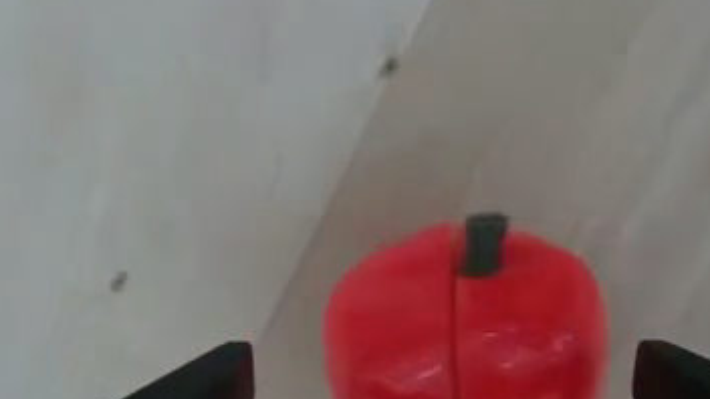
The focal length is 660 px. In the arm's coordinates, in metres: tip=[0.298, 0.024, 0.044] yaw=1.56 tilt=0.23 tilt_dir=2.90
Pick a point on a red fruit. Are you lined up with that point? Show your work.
Red fruit: at (462, 329)
Where the gripper would land: (446, 366)
Error right in the image: about 0.003 m
Error up in the image: about 0.006 m
Image right, in the arm's axes = (cos(yaw), sin(yaw)) = (cos(1.56), sin(1.56)) = (0.011, 1.000)
Image up, in the arm's axes = (-sin(yaw), cos(yaw)) = (-1.000, 0.011)
Move = error right * image right + error up * image up = 0.003 * (0.011, 1.000) + 0.006 * (-1.000, 0.011) = (-0.006, 0.003) m
Goal = tip + move = (0.298, 0.024) + (-0.006, 0.003) = (0.292, 0.027) m
Distance to move = sqrt((-0.006)^2 + 0.003^2) = 0.007 m
Lined up (within 0.02 m)? 0.007 < 0.02, so yes
